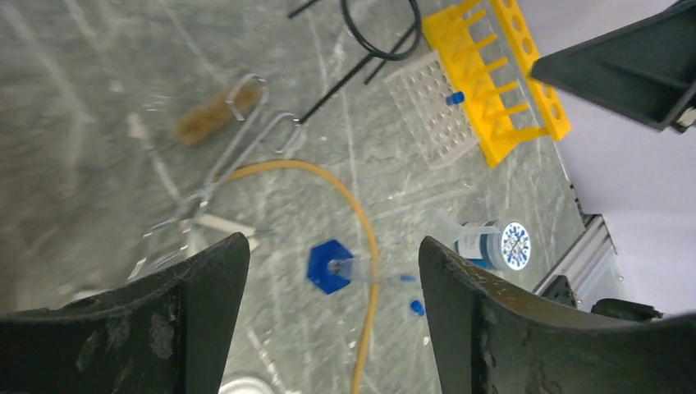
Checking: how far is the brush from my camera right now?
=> 12.7 in
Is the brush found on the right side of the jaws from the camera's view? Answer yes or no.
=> No
